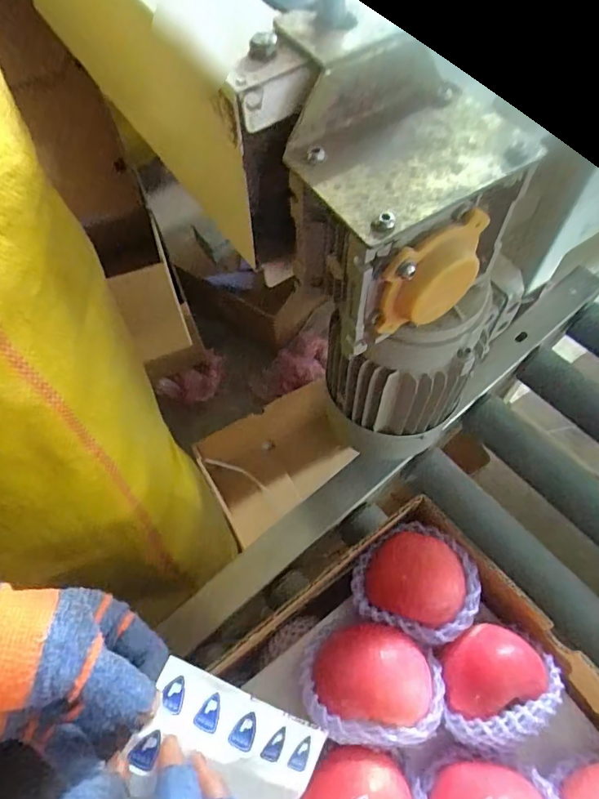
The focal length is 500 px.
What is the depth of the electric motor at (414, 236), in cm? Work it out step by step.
Opposite edges: (417, 39), (356, 441)
Real size ≈ 28.6 cm
Size in the image = √((417 − 356)² + (441 − 39)²) = 407 px
Depth = focal length × real size ÷ size in the image = 500 × 28.6 ÷ 407 = 35.1 cm
